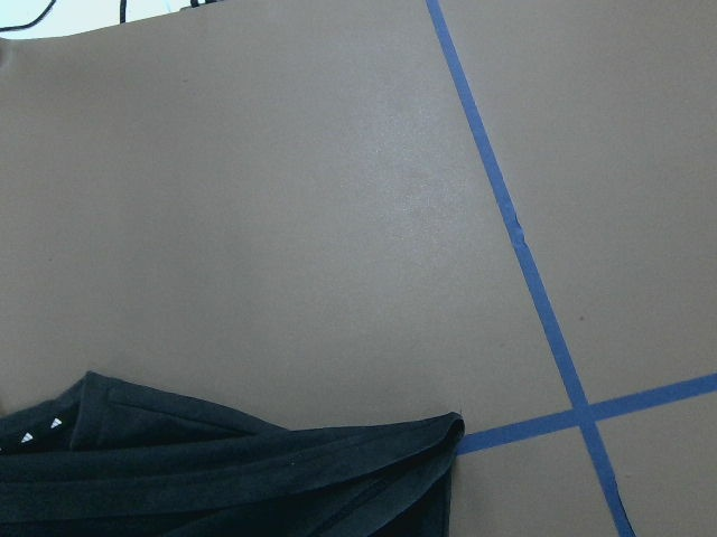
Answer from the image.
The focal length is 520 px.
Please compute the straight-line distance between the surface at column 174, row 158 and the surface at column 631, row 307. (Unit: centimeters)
The real-world distance between the surface at column 174, row 158 and the surface at column 631, row 307 is approximately 33.9 centimeters.
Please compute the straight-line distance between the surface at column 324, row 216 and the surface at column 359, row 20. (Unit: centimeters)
The real-world distance between the surface at column 324, row 216 and the surface at column 359, row 20 is approximately 18.5 centimeters.
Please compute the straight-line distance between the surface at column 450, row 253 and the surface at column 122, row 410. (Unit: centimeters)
The real-world distance between the surface at column 450, row 253 and the surface at column 122, row 410 is approximately 23.2 centimeters.
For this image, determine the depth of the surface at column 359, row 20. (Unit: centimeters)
From the viewpoint of this photo, the surface at column 359, row 20 is 43.5 centimeters away.
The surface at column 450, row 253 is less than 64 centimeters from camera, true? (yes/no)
yes
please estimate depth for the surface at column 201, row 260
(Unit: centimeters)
The range from the camera to the surface at column 201, row 260 is 36.1 centimeters.
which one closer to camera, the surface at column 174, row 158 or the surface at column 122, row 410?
Checking the surface at column 174, row 158 against the surface at column 122, row 410, the one with less depth is the surface at column 122, row 410.
